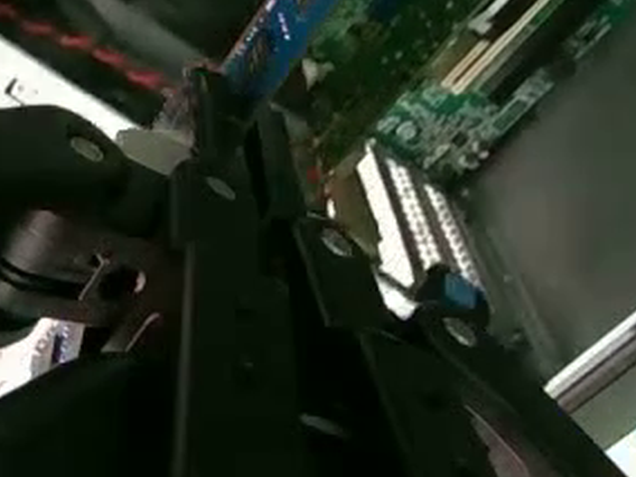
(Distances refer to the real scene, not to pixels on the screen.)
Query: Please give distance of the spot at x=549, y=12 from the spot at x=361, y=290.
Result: 273 mm
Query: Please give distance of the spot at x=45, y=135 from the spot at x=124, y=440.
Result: 46 mm
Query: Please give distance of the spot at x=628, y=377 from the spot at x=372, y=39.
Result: 152 mm
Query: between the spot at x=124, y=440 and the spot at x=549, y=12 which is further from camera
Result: the spot at x=549, y=12
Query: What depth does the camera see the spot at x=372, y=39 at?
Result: 344 mm
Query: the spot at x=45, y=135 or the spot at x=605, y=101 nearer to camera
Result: the spot at x=45, y=135
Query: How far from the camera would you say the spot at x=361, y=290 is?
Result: 125 mm
